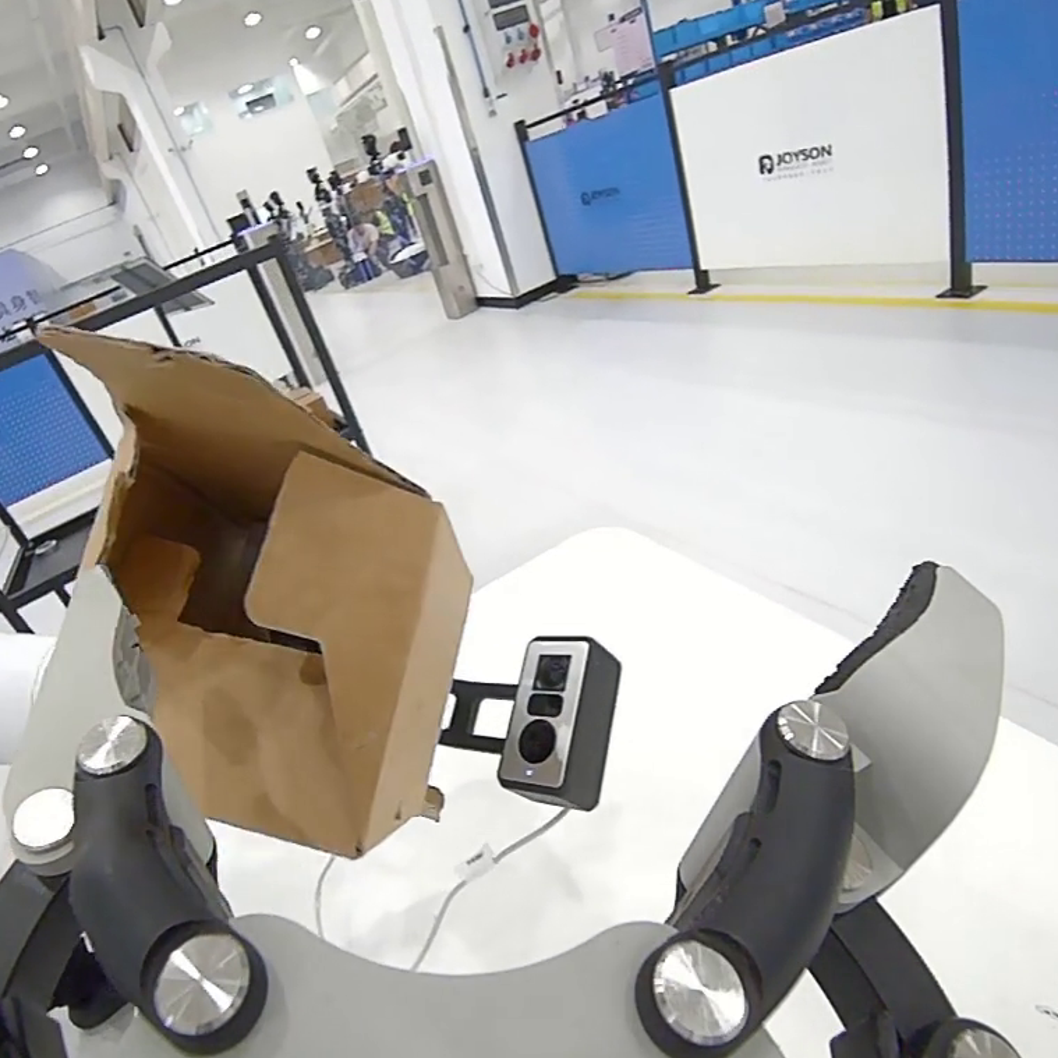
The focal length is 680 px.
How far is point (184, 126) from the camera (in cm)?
491.2
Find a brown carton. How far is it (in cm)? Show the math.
Pixel: (292, 581)
Endpoints: (187, 351), (389, 832)
Apparent size = √((389 − 187)² + (832 − 351)²) = 522 px
Physical size ≈ 11.2 cm
Distance = focal length × physical size / apparent size = 680 × 11.2 / 522 = 14.6 cm
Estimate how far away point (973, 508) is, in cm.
163.9
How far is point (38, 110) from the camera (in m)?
4.862
